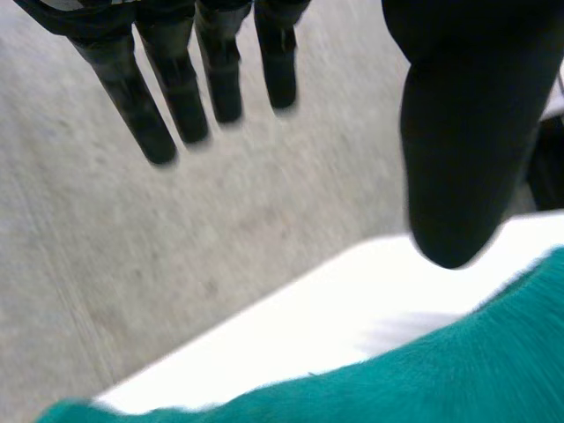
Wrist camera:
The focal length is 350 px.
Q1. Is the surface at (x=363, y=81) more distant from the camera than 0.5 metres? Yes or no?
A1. Yes

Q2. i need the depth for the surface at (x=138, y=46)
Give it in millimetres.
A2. 651 millimetres, roughly.

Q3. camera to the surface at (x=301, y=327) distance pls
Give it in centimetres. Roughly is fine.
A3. The surface at (x=301, y=327) sits about 50 centimetres away.

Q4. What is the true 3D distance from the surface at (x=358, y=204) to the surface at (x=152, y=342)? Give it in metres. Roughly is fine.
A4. Close to 0.60 metres.

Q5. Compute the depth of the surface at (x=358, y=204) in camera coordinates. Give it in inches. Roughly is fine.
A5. The surface at (x=358, y=204) sits about 37 inches away.

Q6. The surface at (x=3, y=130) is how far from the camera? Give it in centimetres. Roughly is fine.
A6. 51 centimetres or so.

